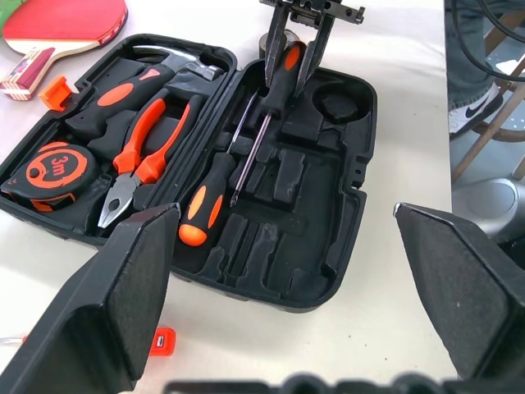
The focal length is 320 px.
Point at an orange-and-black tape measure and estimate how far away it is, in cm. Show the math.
Position in the image: (47, 182)
Opposite edges: (28, 202), (84, 149)
Size in pixels = sqrt((84 - 28)^2 + (202 - 149)^2) = 77 px
Physical size: about 5.8 cm
Distance = focal length * physical size / size in pixels = 320 * 5.8 / 77 = 24.1 cm
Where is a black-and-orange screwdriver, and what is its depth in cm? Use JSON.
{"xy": [201, 215], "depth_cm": 22.9}
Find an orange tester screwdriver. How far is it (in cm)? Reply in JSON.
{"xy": [135, 172], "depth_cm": 25.1}
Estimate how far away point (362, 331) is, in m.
0.208
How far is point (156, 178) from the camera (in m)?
0.248
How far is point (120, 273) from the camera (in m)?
0.063
